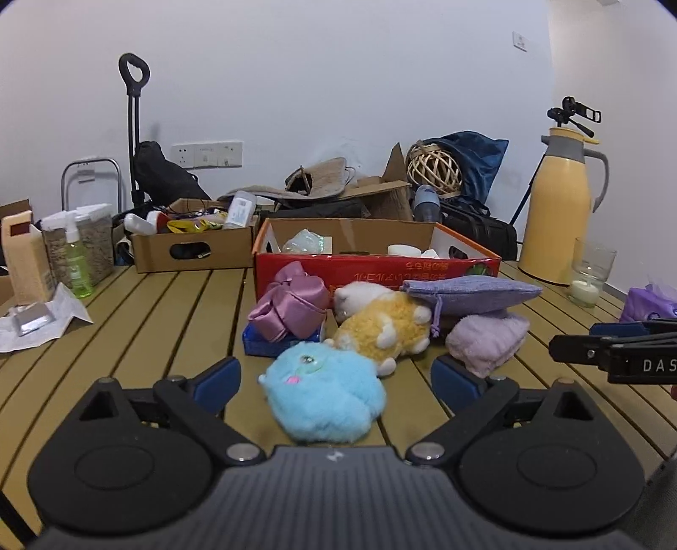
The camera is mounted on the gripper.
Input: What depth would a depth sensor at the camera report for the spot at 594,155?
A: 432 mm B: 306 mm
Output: A: 432 mm
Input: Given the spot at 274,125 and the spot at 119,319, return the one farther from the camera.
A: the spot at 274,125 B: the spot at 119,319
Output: A: the spot at 274,125
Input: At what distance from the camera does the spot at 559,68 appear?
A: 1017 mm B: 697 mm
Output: A: 1017 mm
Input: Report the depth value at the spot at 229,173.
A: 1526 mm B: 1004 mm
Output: B: 1004 mm
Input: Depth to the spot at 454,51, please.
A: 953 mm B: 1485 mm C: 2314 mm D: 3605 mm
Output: A: 953 mm
